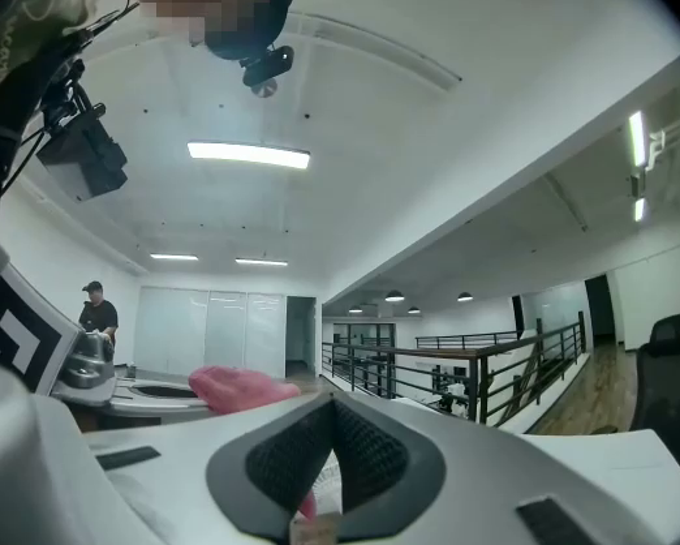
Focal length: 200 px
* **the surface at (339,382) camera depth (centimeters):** 377.4
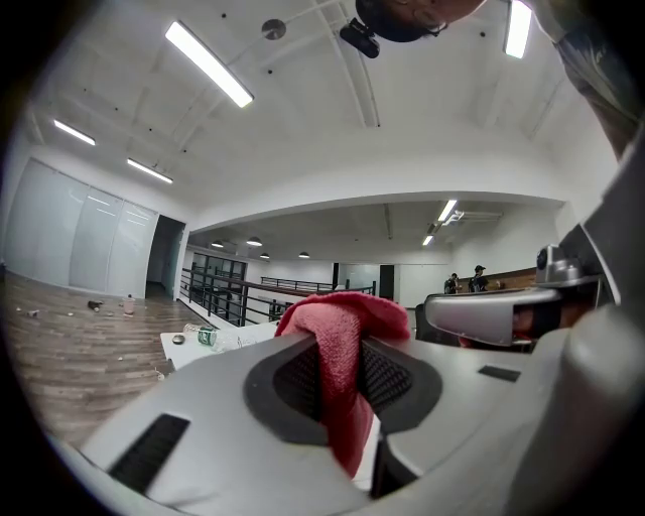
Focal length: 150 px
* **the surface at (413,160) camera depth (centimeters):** 153.5
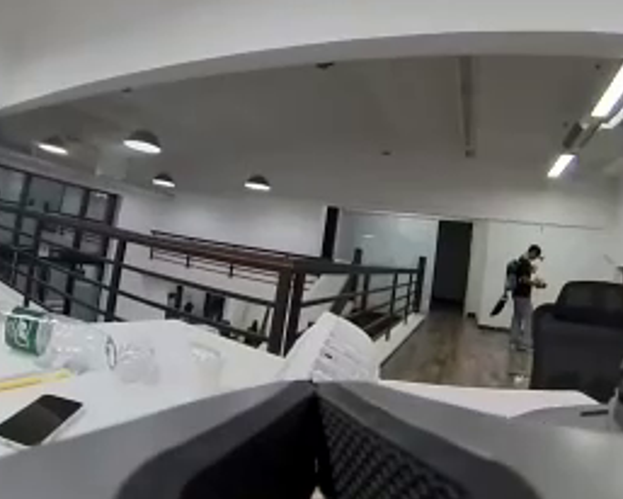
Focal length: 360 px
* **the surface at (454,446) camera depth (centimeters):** 7.1
